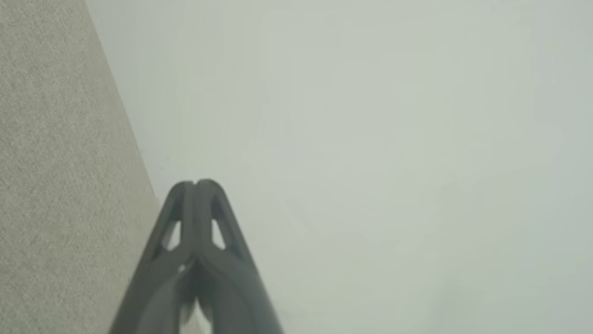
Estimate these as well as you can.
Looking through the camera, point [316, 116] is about 67 cm away.
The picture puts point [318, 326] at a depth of 98 cm.
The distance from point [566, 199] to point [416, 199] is 27 cm.
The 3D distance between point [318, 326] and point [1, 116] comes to 89 cm.
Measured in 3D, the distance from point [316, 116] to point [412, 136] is 16 cm.
